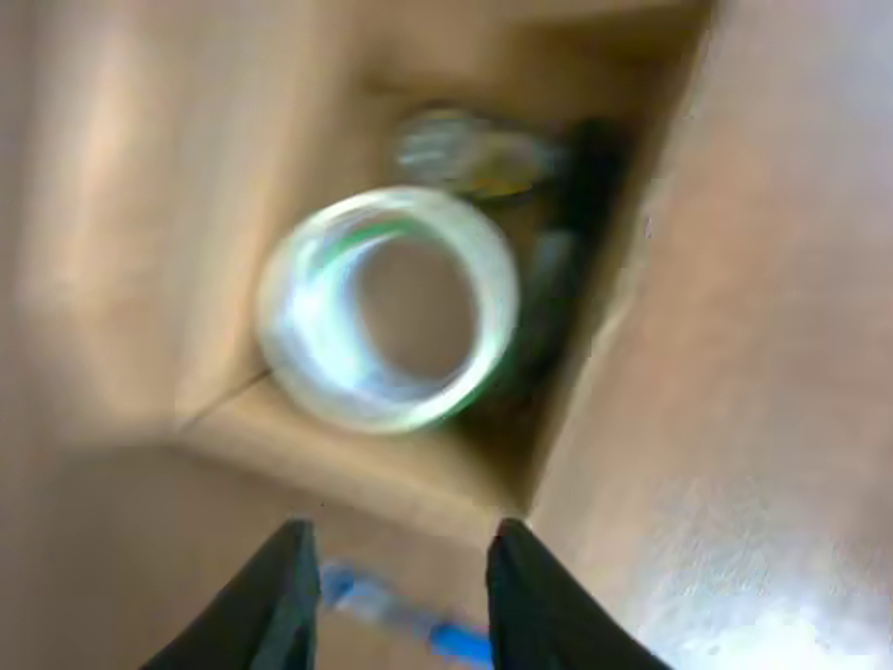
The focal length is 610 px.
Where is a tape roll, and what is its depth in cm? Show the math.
Location: (358, 391)
Edge pixels: (352, 199), (426, 423)
Span in pixels = sqrt((426 - 352)^2 + (423 - 199)^2) = 236 px
Real span ≈ 9.1 cm
Depth = focal length * real span / span in pixels = 610 * 9.1 / 236 = 23.5 cm
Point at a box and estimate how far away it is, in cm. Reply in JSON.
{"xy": [224, 105], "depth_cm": 30.2}
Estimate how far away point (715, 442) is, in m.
0.292
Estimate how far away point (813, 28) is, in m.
0.251
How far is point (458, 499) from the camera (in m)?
0.228
